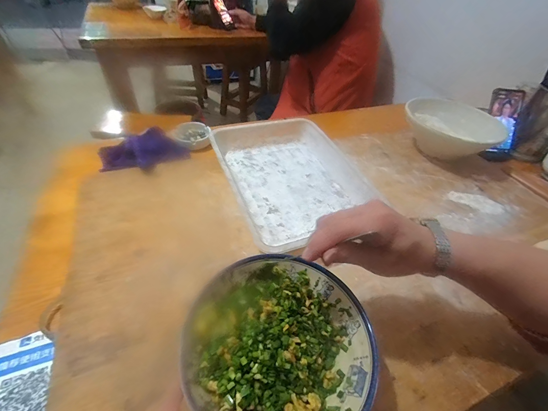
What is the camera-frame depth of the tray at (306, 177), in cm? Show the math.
Opposite edges: (240, 124), (297, 249)
True size across the line of sight ≈ 26.1 cm
Size in the image = √((297 - 240)² + (249 - 124)²) = 137 px
Focal length ≈ 270 px
Distance from the camera = focal length · true size / size in the image = 270 · 26.1 / 137 = 51.4 cm
